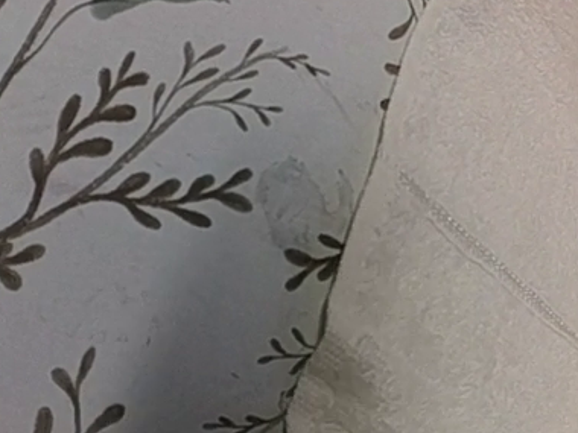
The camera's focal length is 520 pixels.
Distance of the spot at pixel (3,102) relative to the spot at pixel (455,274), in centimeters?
10.5 cm
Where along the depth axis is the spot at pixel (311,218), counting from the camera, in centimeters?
10.4 cm
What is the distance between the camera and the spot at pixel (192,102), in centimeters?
9.5 cm
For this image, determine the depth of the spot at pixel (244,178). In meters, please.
0.098 m
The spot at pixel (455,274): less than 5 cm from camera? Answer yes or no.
No
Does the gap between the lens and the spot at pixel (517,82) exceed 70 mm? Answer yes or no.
Yes
